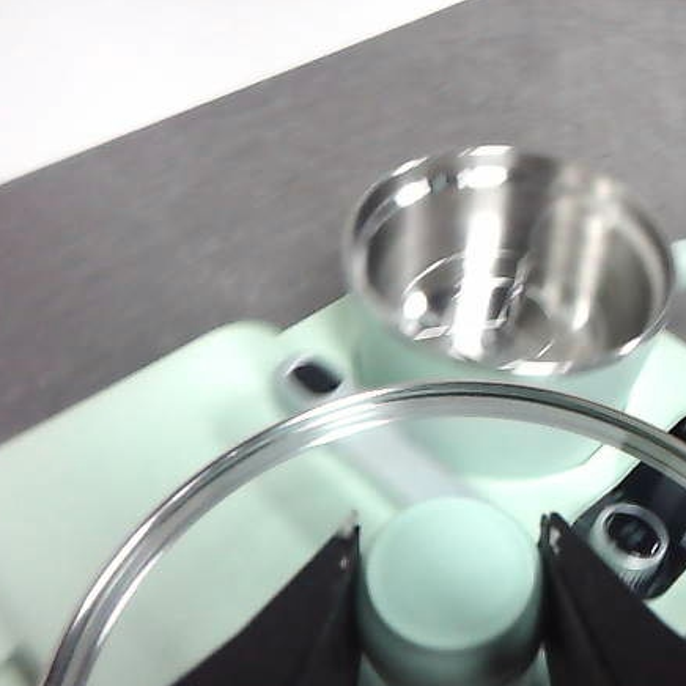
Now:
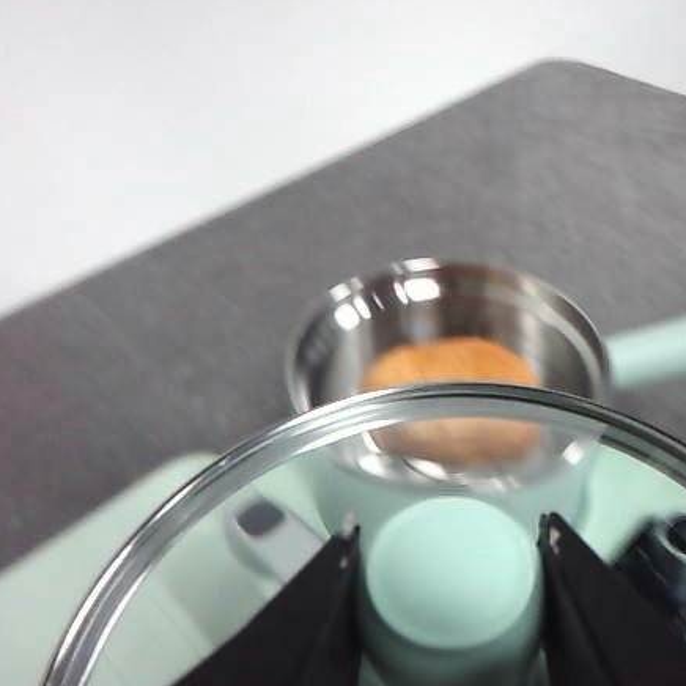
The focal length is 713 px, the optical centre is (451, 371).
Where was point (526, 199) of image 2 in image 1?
[566, 98]
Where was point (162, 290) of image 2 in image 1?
[187, 162]
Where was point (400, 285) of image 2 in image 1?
[455, 165]
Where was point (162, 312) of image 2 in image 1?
[188, 184]
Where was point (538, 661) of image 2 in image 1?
moved
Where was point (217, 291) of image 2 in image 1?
[245, 168]
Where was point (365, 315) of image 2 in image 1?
[419, 193]
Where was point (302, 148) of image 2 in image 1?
[335, 24]
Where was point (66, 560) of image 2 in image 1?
[111, 415]
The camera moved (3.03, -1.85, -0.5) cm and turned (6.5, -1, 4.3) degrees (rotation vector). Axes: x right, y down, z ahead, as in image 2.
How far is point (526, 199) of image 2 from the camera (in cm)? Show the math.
Same point in image 1: (566, 98)
Lens distortion: small
With the camera's turn undone = (566, 98) rotated by (-6.5, 1, -4.3) degrees = (557, 179)
Parallax in x = 557 - 526 = 31 px
Pixels from centre = 557 - 451 = 106 px
Depth = (focal length * move right - pixels from centre * move ahead) / parallax = (713 * 3.03 - 106 * (-0.5)) / 31 = (2160.39 - (-53)) / 31 = 2213.39 / 31 = 71.4 cm
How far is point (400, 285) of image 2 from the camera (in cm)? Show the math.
Same point in image 1: (455, 165)
Lens distortion: small
With the camera's turn undone = (455, 165) rotated by (-6.5, 1, -4.3) degrees = (455, 250)
Parallax in x = 455 - 400 = 55 px
Pixels from centre = 455 - 451 = 4 px
Depth = (focal length * move right - pixels from centre * move ahead) / parallax = (713 * 3.03 - 4 * (-0.5)) / 55 = (2160.39 - (-2)) / 55 = 2162.39 / 55 = 39.3 cm
